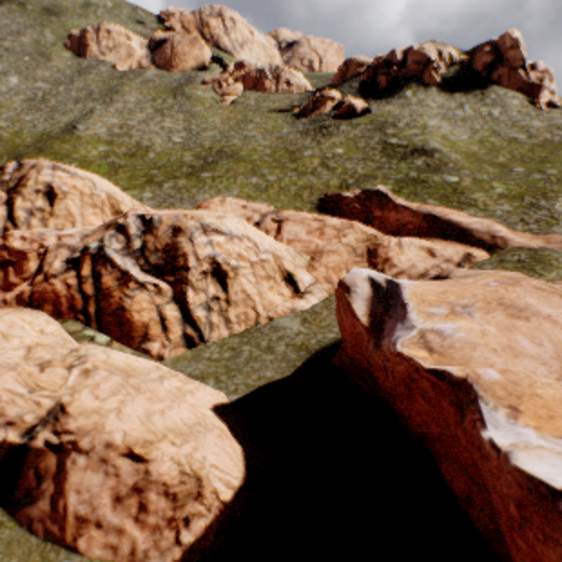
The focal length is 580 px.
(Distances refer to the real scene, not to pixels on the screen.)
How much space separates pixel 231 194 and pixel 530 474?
1766 inches

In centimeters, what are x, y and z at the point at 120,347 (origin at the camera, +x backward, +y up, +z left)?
(-2955, -347, 829)

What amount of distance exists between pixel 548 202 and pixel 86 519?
133 feet

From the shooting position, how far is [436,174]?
53459 millimetres

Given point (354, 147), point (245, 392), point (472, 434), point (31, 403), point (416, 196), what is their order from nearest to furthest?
1. point (472, 434)
2. point (31, 403)
3. point (245, 392)
4. point (416, 196)
5. point (354, 147)

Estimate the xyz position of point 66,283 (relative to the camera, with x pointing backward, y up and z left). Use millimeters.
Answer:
(-31351, -217, 11715)

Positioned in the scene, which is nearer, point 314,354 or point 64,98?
point 314,354

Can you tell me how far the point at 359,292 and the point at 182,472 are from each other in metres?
9.55

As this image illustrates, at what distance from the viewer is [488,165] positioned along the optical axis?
181ft

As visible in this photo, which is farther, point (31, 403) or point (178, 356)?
point (178, 356)

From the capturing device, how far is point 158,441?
780 inches

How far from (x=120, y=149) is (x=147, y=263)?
3835cm

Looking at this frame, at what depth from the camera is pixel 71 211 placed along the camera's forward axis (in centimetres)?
4111

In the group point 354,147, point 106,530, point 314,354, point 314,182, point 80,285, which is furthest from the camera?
point 354,147

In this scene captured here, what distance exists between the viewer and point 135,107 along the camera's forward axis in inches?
3114

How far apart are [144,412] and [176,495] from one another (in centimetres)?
404

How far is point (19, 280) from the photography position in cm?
3299

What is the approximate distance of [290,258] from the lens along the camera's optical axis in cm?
3621

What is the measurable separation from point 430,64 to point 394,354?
6563 cm

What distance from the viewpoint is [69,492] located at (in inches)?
754

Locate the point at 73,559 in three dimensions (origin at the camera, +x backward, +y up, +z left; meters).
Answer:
(-17.91, -8.98, 6.69)

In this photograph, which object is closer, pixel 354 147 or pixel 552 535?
pixel 552 535

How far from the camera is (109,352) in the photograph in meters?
25.5
